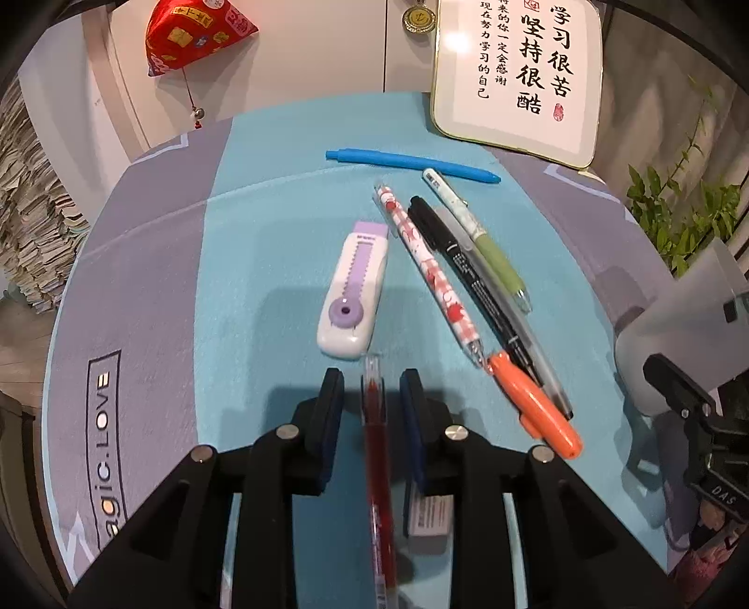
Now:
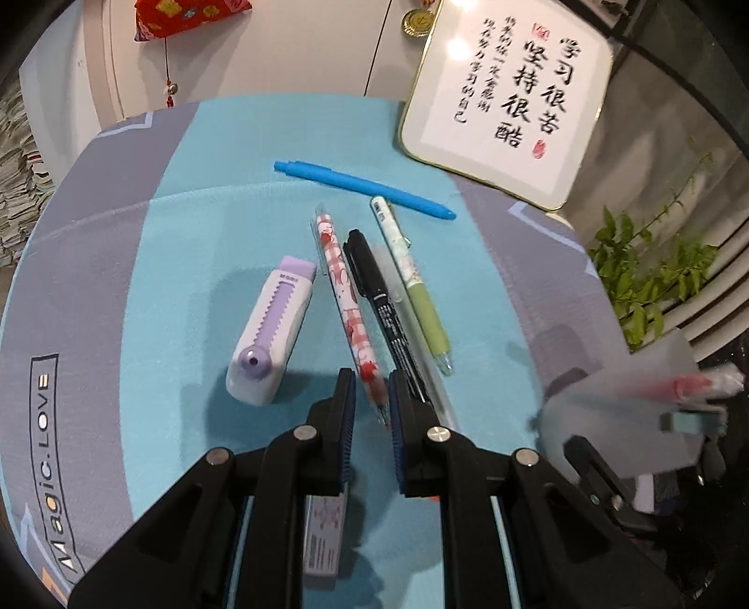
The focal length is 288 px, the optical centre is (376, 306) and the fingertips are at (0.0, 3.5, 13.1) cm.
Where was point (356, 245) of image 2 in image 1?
[419, 208]
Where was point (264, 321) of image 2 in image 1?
[350, 276]
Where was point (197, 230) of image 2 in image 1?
[262, 215]
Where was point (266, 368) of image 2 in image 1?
[359, 315]
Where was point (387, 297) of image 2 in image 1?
[458, 247]
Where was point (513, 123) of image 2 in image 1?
[530, 92]
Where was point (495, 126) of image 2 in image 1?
[515, 97]
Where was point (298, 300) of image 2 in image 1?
[379, 255]
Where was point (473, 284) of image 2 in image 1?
[531, 233]
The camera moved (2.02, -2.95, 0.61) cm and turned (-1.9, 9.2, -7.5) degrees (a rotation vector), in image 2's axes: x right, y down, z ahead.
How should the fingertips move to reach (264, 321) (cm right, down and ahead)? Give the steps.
Match in image 1: (350, 276)
Lens distortion: small
With the camera's turn undone = (350, 276) rotated by (1.9, -9.2, 7.5) degrees = (307, 259)
Parallax in y = 259 − 321 = -62 px
Pixels from centre = 259 − 306 = -47 px
Depth = (focal length × move down − pixels from centre × move ahead) / parallax = (288 × (-2.95) − (-47) × 0.61) / (-62) = (-849.6 − (-28.67)) / (-62) = -820.93 / (-62) = 13.2 cm
Right of the camera ≈ -5.4 cm
Down from the camera ≈ 0.8 cm
Offset = (right, down, depth) − fingertips = (-5.4, 0.8, 13.2) − (0.0, 3.5, 13.1) = (-5.4, -2.7, 0.1) cm
Would the fingertips close on that exact spot? no
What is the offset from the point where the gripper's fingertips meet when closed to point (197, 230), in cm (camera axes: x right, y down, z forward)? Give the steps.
Match in image 1: (262, 215)
Lens distortion: significant, but it mostly cancels in the depth
With the camera's turn undone = (262, 215) rotated by (1.9, -9.2, 7.5) degrees = (218, 178)
Parallax in y = 178 − 230 = -52 px
Pixels from centre = 178 − 306 = -128 px
Depth = (focal length × move down − pixels from centre × move ahead) / parallax = (288 × (-2.95) − (-128) × 0.61) / (-52) = (-849.6 − (-78.08)) / (-52) = -771.52 / (-52) = 14.8 cm
Right of the camera ≈ -11.0 cm
Down from the camera ≈ -4.6 cm
Offset = (right, down, depth) − fingertips = (-11.0, -4.6, 14.8) − (0.0, 3.5, 13.1) = (-11.0, -8.1, 1.7) cm
Would the fingertips close on that exact spot? no
